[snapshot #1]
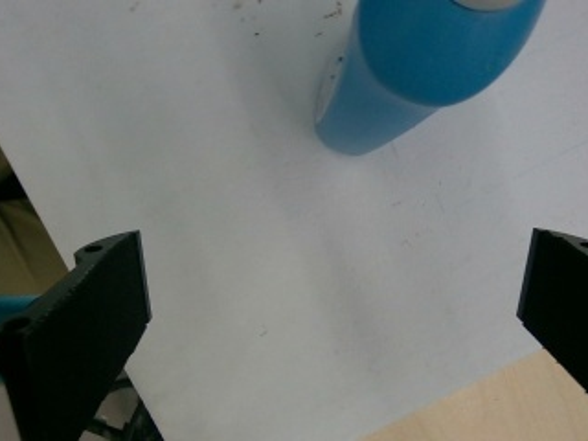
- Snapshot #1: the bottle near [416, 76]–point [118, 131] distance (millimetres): 215
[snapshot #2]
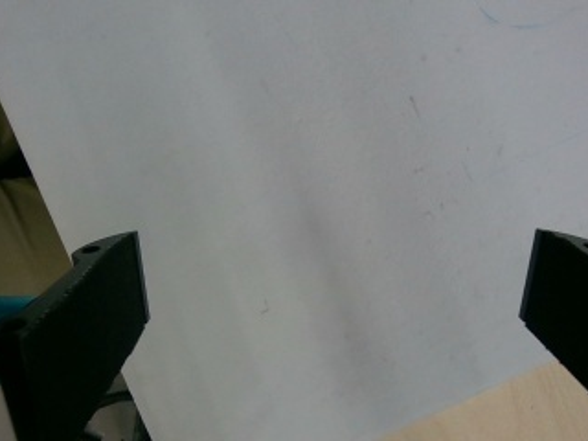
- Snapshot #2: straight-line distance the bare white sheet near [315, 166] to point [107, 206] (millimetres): 132
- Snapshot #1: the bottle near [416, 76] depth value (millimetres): 115
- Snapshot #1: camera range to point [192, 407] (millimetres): 282
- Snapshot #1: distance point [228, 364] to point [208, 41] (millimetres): 222
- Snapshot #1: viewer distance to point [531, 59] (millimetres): 274
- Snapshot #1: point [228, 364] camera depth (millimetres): 281
